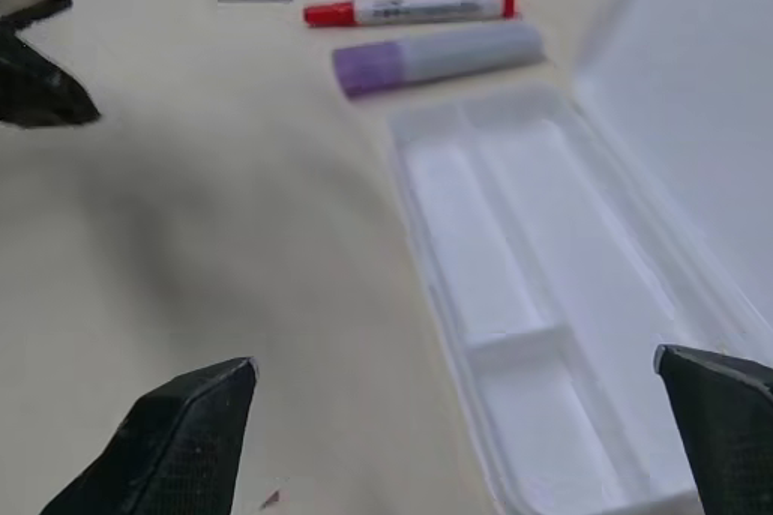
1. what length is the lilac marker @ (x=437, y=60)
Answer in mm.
111 mm
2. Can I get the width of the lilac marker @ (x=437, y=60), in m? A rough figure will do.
0.03 m
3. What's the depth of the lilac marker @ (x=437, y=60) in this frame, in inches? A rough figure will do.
12 in
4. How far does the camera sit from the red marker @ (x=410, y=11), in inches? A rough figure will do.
14 in
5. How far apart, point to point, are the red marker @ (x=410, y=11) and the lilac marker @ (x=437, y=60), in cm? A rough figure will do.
7 cm
